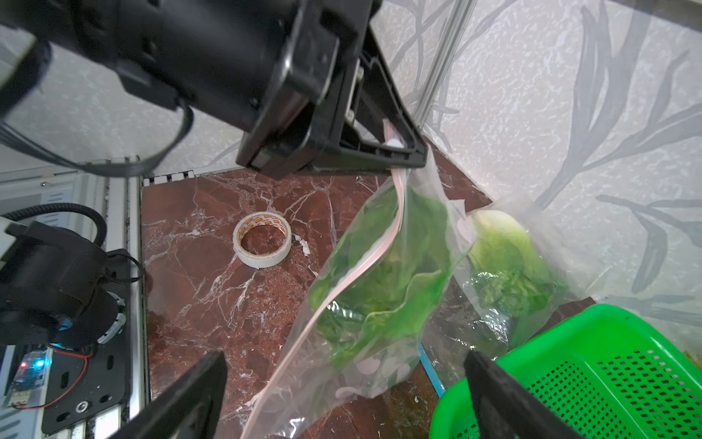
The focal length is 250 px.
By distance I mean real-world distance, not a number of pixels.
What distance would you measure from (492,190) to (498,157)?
0.08m

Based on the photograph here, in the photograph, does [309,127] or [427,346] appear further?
[427,346]

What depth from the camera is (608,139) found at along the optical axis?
1.410 ft

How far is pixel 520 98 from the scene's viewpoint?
0.53 meters

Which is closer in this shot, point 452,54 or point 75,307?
point 75,307

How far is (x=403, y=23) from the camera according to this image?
1.818 feet

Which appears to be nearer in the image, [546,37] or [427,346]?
[427,346]

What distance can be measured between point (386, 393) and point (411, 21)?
26.82 inches

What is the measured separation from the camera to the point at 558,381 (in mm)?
364

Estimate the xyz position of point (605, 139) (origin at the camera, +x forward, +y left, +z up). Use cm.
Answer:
(43.5, -46.4, 13.4)

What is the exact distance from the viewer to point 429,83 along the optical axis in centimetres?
68.8

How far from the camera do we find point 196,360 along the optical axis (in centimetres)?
31.1

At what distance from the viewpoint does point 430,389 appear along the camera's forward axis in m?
0.33

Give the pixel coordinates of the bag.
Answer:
(380, 300)

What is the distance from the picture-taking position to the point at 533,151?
532 mm

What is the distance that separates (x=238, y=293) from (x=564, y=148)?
651 millimetres

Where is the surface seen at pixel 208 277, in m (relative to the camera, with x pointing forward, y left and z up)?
(0.376, 0.204, -0.080)

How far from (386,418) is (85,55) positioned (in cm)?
38.5
